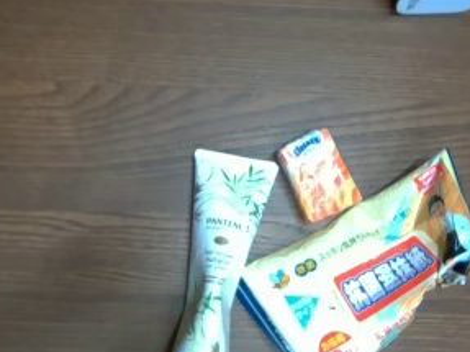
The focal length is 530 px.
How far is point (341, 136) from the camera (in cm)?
51.9
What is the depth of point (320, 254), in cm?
46.8
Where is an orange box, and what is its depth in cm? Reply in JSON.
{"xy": [311, 161], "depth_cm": 48.3}
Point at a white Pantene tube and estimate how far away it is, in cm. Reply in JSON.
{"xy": [231, 177], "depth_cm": 48.1}
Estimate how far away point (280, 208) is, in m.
0.502
